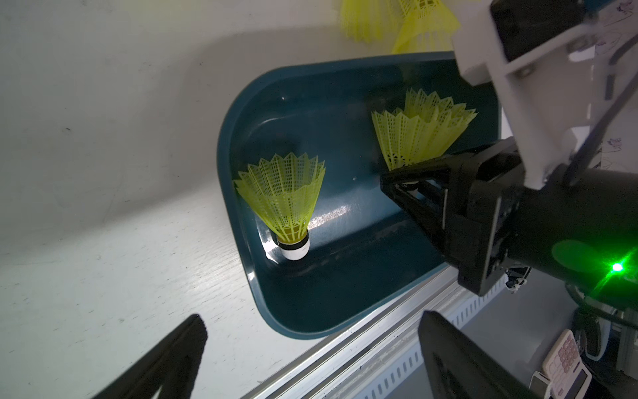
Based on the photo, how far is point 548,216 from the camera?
118 mm

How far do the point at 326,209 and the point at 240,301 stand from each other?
0.107 metres

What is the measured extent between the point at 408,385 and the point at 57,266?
1.313 ft

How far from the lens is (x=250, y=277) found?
0.415ft

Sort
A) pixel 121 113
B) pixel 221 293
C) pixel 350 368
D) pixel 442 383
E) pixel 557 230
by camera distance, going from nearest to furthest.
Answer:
pixel 442 383 → pixel 557 230 → pixel 121 113 → pixel 221 293 → pixel 350 368

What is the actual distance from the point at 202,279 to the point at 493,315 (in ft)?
1.540

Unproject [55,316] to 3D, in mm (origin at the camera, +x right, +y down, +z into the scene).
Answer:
(-169, 73, 144)

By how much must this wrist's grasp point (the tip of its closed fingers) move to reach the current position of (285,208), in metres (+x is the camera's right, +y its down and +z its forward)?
(-0.020, -0.043, 0.052)

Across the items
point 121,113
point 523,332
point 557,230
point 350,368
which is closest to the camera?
point 557,230

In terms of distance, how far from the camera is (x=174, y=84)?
150 mm

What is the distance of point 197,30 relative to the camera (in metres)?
0.150

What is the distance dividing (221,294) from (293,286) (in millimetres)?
60

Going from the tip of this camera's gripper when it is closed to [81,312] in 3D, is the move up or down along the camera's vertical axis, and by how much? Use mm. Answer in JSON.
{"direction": "down", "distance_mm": 22}

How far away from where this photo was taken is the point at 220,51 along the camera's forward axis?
157 millimetres

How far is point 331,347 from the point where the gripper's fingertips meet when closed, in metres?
0.185

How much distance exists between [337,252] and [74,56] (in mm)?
226

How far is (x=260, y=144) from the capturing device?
0.582 ft

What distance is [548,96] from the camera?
9.6cm

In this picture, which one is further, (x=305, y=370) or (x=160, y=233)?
(x=305, y=370)

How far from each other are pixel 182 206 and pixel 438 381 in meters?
0.175

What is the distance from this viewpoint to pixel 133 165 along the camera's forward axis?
14.8 cm

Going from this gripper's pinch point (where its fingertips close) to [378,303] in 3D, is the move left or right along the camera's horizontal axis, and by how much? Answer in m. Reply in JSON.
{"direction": "right", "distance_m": 0.048}

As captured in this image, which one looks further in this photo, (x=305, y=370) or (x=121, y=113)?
(x=305, y=370)

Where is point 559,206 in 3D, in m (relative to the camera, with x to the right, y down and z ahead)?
(0.128, 0.005, 0.116)

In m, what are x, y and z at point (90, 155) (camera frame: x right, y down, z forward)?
(-0.140, -0.024, 0.139)

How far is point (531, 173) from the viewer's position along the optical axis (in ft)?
0.336

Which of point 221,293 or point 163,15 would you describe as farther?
point 221,293
